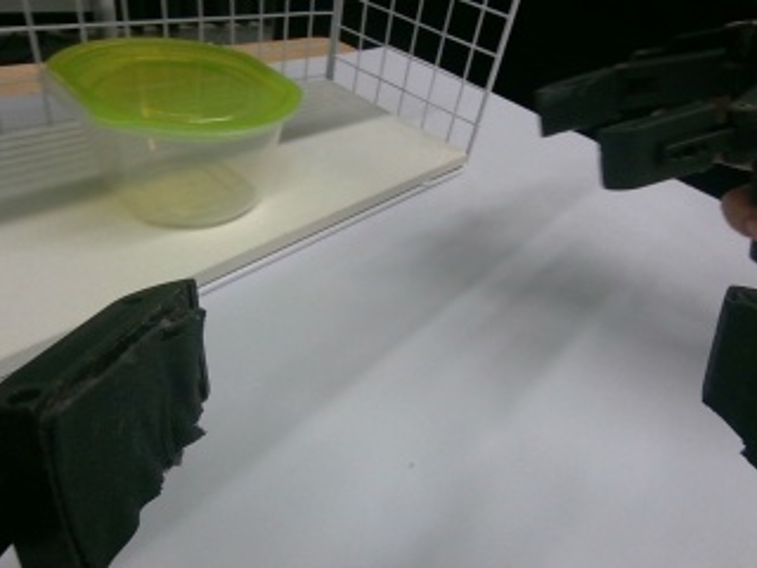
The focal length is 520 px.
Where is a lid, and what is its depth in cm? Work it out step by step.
Pixel: (176, 88)
Opposite edges: (65, 87), (296, 87)
Apparent size = 296 - 65 = 231 px
Physical size ≈ 10.2 cm
Depth = focal length * physical size / apparent size = 520 * 10.2 / 231 = 23.0 cm
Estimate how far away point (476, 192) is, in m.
0.387
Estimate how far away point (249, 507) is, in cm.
17.5
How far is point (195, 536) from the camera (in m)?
0.165
